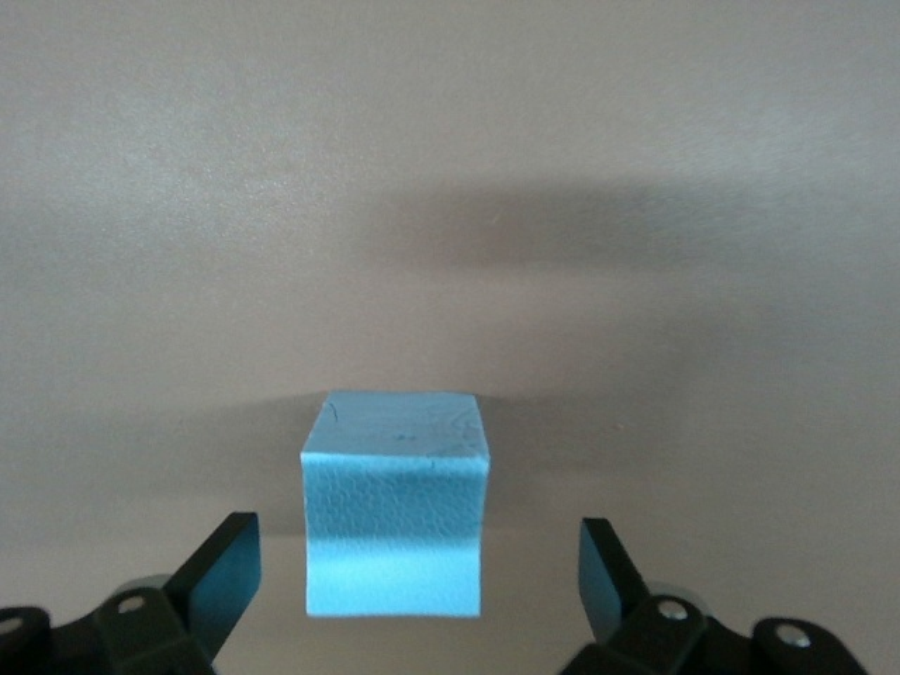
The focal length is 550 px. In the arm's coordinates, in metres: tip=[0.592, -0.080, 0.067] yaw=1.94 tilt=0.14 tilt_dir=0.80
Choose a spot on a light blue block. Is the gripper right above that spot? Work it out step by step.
Light blue block: at (395, 522)
Spot straight below the gripper: (420, 534)
Offset right in the picture ≈ -0.008 m
Offset up in the picture ≈ 0.005 m
Picture right, in the arm's axes = (cos(yaw), sin(yaw)) = (cos(1.94), sin(1.94)) = (-0.361, 0.933)
Picture up, in the arm's axes = (-sin(yaw), cos(yaw)) = (-0.933, -0.361)
Move = offset right × picture right + offset up × picture up = -0.008 × (-0.361, 0.933) + 0.005 × (-0.933, -0.361) = (-0.002, -0.009) m
New position = tip + move = (0.592, -0.080) + (-0.002, -0.009) = (0.590, -0.089) m
Length of the move = √((-0.002)² + (-0.009)²) = 0.009 m
Lined up (within 0.02 m)? 0.009 < 0.02, so yes
